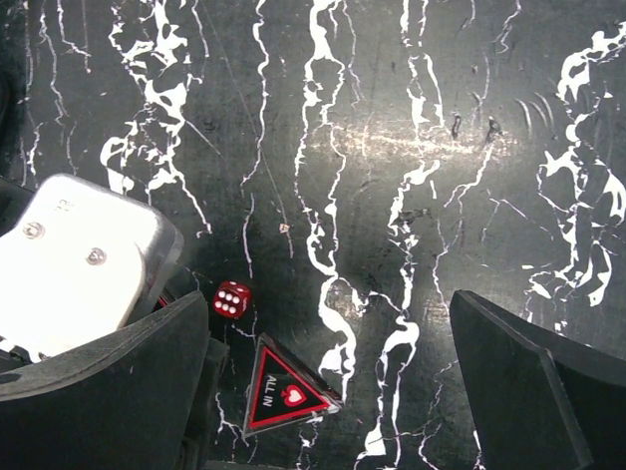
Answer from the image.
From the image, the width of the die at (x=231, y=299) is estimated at 2.2 cm.
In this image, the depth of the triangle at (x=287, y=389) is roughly 27.7 cm.
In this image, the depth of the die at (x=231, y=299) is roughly 26.5 cm.
